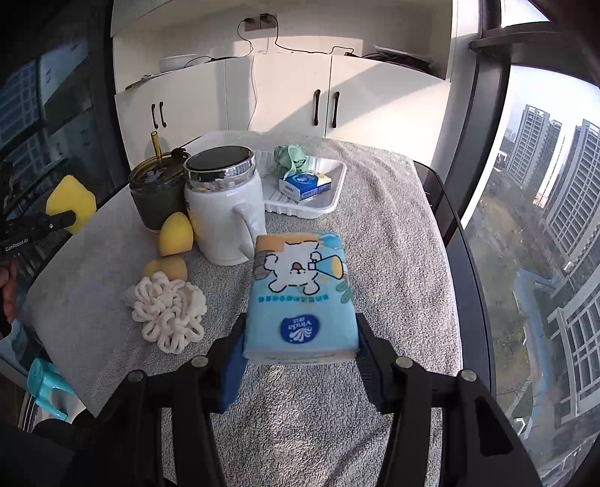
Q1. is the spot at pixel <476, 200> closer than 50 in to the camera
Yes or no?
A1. yes

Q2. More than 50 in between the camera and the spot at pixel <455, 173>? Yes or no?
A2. no

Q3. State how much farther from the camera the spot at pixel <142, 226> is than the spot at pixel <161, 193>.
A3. 4.0 in

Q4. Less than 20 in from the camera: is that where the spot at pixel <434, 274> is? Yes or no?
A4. yes

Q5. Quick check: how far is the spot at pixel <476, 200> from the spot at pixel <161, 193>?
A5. 34.5 in

